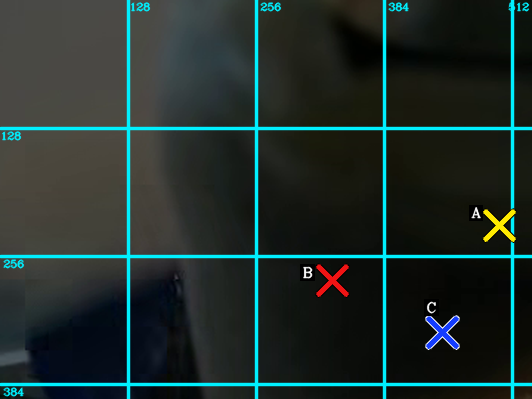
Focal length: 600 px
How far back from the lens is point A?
Point A sits about 81 mm away.
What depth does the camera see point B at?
The camera is 82 mm from point B.
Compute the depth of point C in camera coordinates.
Around 80 mm.
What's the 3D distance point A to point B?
23 mm or so.
